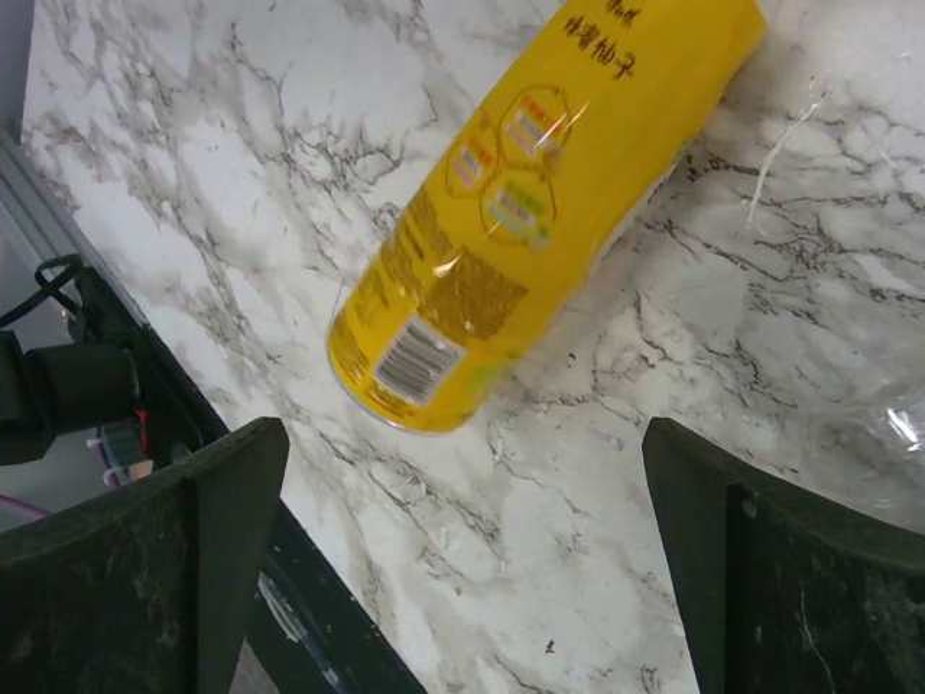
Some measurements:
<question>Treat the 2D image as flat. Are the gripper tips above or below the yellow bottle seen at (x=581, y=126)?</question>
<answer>below</answer>
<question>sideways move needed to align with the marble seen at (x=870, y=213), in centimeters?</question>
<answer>12.1 centimeters to the right</answer>
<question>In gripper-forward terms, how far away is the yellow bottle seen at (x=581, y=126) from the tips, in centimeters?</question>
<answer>7.4 centimeters</answer>
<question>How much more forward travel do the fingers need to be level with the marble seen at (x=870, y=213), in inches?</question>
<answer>2.6 inches</answer>
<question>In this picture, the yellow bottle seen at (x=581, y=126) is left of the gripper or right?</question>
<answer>right</answer>
